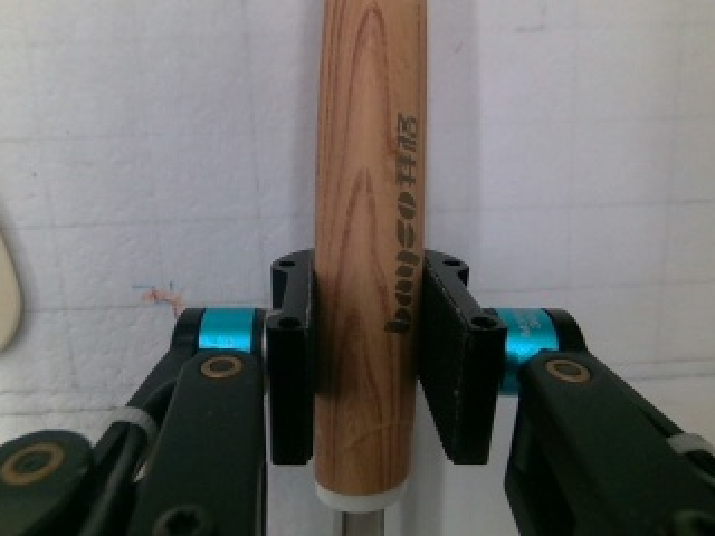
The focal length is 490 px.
how far is it the wooden handle at (369, 244) to the spot at (671, 262)
8.4 cm

By how much does the camera's distance to the spot at (521, 228) exceed its distance to the wooden handle at (369, 244)?
3.6 cm

What's the depth of the spot at (110, 447) in this frame?
5.8 cm

Can you measure the spot at (235, 139) to the spot at (671, 30)?
9.9 cm

